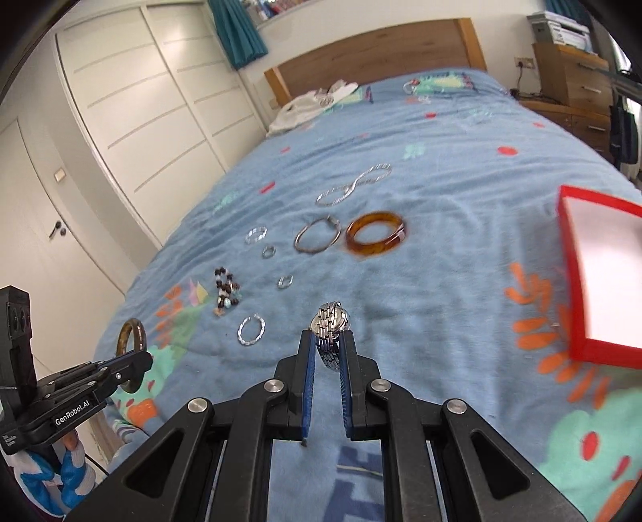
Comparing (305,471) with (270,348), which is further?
(270,348)

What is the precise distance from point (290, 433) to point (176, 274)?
20.20 inches

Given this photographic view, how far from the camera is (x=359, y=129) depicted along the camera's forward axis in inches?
28.02

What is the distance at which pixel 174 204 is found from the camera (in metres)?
1.15

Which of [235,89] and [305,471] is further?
[235,89]

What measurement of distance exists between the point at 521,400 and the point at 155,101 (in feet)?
5.81

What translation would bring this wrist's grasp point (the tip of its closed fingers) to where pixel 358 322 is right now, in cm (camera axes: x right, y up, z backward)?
(2.8, -0.9, -9.7)

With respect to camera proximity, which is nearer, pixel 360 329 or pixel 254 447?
pixel 254 447

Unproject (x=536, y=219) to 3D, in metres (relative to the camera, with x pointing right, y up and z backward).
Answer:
(0.253, 0.066, -0.213)

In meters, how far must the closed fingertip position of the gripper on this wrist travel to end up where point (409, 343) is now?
0.09

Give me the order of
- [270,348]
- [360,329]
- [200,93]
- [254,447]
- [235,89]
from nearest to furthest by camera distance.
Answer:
1. [254,447]
2. [360,329]
3. [270,348]
4. [200,93]
5. [235,89]

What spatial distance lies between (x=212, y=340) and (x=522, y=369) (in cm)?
34.1

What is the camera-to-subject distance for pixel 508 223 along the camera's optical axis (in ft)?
0.75

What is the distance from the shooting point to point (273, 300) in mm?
300

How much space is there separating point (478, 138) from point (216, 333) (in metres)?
0.63

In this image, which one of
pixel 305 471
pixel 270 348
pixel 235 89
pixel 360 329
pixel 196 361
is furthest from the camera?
pixel 235 89

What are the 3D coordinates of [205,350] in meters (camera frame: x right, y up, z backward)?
(-0.160, -0.101, -0.287)

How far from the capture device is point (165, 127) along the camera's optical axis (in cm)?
101.4

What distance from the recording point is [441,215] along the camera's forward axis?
0.28 m

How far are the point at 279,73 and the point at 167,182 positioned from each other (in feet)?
3.90

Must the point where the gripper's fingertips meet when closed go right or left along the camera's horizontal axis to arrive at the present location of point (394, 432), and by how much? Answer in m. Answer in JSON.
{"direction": "right", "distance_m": 0.018}

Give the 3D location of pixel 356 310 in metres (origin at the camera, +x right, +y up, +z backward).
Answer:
(0.029, -0.036, -0.236)

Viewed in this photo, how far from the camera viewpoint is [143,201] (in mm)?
966

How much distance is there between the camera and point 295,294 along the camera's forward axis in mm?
288

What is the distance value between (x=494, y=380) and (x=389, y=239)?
18.8 centimetres

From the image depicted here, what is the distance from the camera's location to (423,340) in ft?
0.61

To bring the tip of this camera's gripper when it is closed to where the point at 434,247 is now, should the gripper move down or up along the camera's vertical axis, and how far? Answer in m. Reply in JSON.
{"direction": "up", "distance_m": 0.065}
